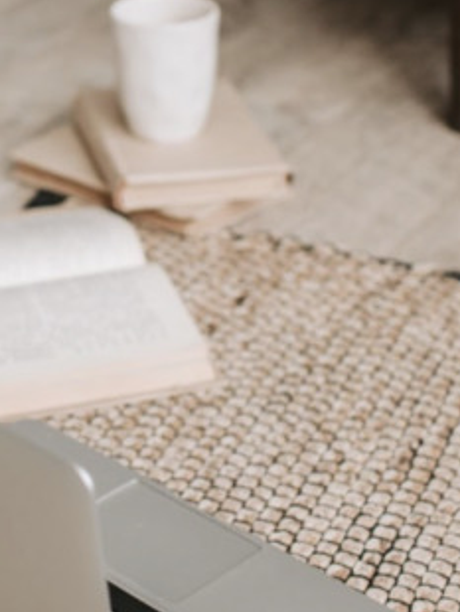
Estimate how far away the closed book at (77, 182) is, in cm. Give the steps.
Edge pixels: (11, 151), (274, 203)
Real span: about 27.1 cm
Apparent span = sqrt((274 - 11)^2 + (203 - 151)^2) = 268 px
Focal length: about 1550 px
Depth = focal length * real span / apparent span = 1550 * 27.1 / 268 = 156.7 cm
